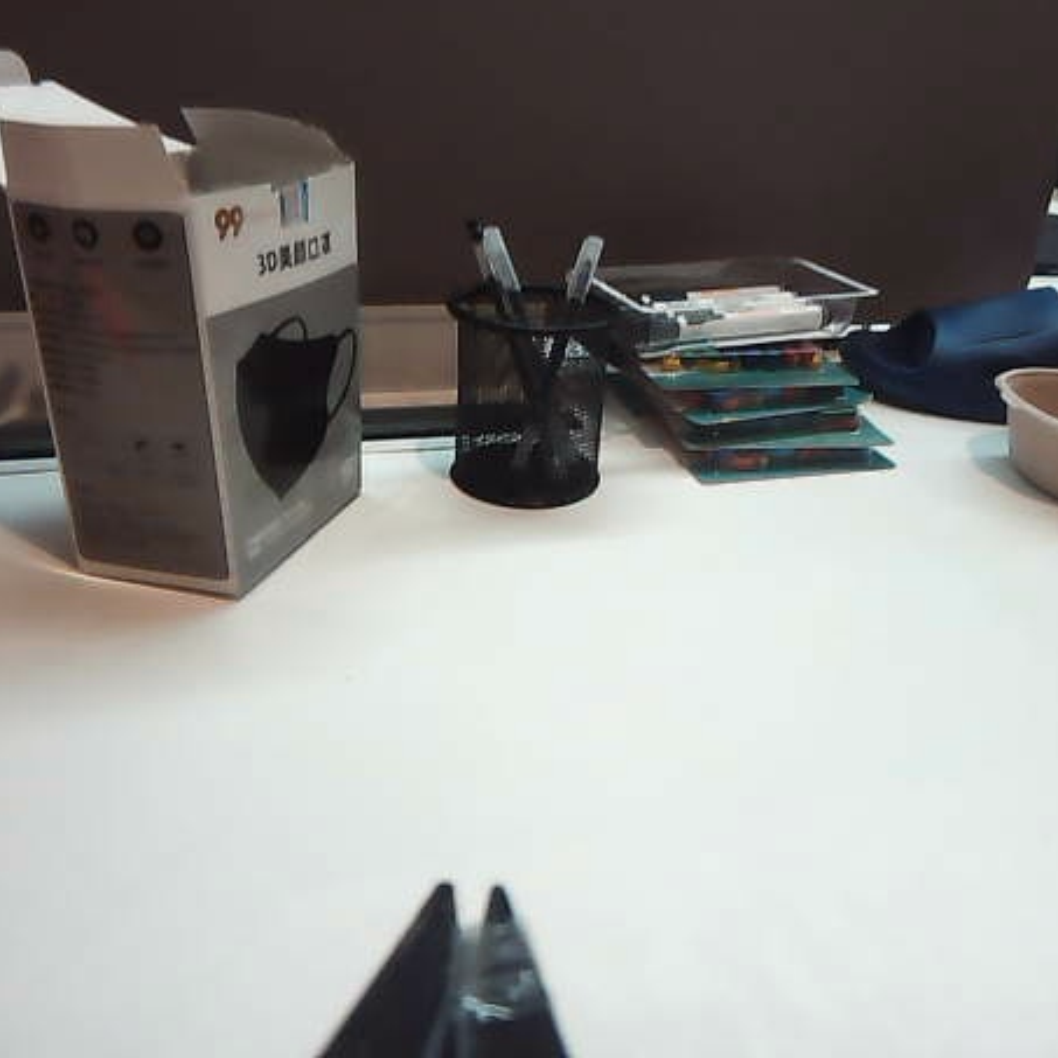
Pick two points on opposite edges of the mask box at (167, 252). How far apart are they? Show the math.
Real span ≈ 15.2 cm
Endpoints: (33, 321), (347, 160)
Apparent span = √((347 - 33)² + (321 - 160)²) = 353 px
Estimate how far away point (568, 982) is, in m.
0.295
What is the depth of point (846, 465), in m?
0.636
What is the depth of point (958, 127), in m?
0.780
